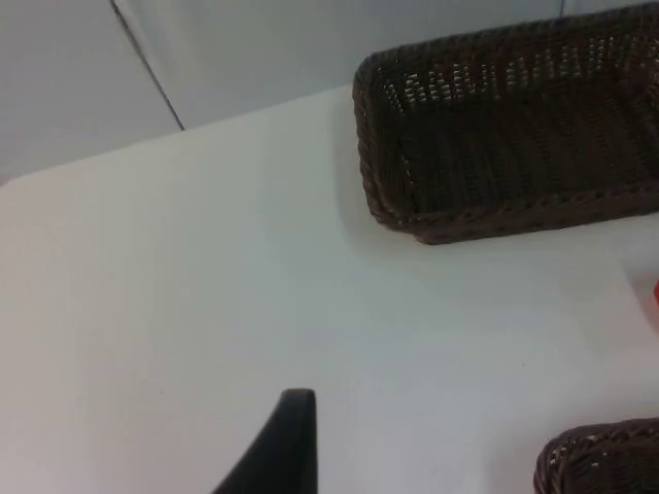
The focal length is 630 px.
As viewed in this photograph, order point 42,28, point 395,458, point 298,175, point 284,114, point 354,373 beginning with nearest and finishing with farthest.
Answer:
point 395,458
point 354,373
point 42,28
point 298,175
point 284,114

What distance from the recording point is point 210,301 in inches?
21.38

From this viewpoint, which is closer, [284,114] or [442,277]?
[442,277]

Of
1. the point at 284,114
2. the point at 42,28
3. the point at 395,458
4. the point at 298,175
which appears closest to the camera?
the point at 395,458

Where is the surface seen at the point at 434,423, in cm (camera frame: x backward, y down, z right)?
(-45.9, 11.9, 7.3)

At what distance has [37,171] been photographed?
0.656 m

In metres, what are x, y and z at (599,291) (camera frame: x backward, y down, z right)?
(-0.490, 0.025, 0.205)

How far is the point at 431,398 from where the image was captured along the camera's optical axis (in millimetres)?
469

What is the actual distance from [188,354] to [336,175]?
21.0cm

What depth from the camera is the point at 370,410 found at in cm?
47.2

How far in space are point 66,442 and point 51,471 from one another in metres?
0.023

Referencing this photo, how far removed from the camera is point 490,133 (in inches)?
22.35

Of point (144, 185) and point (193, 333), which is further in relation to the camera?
point (144, 185)

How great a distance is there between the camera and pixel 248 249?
56.3 centimetres

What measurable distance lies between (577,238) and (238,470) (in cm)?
48.3

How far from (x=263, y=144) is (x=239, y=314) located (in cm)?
18.6

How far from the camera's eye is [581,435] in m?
0.380

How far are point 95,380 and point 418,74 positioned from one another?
15.01 inches

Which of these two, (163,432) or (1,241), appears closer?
(163,432)

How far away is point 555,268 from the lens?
1.660 ft

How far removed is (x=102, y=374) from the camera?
524 millimetres

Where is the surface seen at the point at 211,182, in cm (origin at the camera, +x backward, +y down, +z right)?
(-61.1, -7.4, -11.7)

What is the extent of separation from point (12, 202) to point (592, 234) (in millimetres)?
547
